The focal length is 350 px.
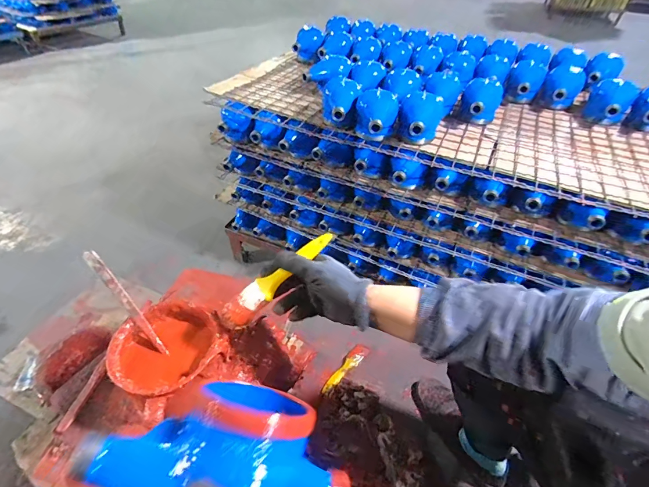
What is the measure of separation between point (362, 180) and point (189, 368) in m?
0.546

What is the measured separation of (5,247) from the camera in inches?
51.48

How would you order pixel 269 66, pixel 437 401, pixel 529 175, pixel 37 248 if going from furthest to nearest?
1. pixel 37 248
2. pixel 269 66
3. pixel 437 401
4. pixel 529 175

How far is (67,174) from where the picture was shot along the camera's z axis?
1.799 meters

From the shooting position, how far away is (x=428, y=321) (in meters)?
0.413

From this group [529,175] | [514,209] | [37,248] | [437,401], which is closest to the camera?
[529,175]

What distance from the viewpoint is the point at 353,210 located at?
91.3cm

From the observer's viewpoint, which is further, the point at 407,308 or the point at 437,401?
the point at 437,401

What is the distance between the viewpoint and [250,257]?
1.269 m

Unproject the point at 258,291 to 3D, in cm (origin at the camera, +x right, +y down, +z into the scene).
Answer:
(-8.9, 6.4, 47.2)

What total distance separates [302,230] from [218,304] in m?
0.383

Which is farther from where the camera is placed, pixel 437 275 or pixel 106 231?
pixel 106 231

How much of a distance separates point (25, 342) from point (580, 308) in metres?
1.294

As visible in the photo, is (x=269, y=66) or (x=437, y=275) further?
(x=269, y=66)

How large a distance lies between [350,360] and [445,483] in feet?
1.107

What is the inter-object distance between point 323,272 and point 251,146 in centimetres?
58.3

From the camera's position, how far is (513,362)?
1.249ft

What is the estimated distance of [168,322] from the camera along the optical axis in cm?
54.9

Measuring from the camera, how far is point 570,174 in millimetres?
673

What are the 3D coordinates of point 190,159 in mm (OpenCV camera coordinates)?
(-890, -557, 2327)

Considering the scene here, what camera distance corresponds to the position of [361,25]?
1241mm

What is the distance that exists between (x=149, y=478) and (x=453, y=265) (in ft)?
2.603

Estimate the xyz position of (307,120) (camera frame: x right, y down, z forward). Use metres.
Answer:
(-0.040, -0.289, 0.825)
